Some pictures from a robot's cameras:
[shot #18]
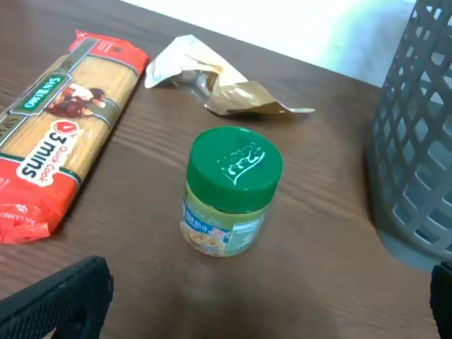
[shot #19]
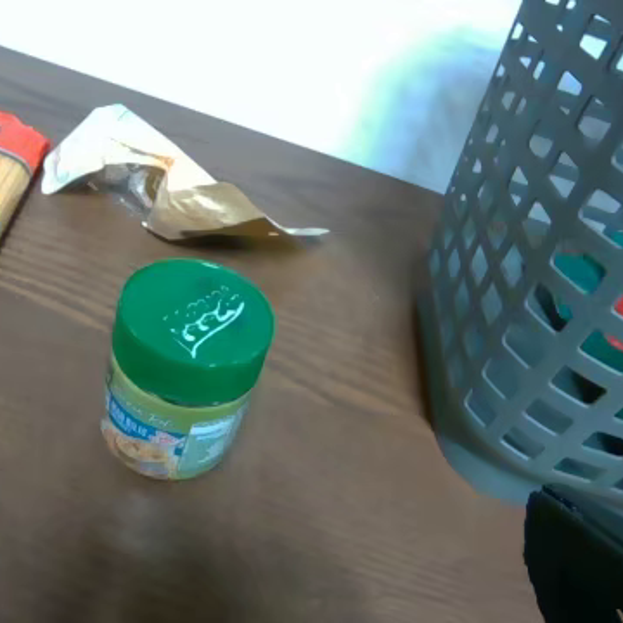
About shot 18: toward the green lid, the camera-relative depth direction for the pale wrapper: closer
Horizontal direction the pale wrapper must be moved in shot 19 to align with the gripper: right.
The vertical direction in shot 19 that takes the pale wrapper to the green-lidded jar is down.
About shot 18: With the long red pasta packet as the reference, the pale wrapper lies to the right in the picture.
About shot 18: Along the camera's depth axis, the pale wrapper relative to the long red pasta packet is farther.
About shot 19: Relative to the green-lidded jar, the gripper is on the right.
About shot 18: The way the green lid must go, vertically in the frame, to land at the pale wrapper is up.
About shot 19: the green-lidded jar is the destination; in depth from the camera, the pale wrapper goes closer
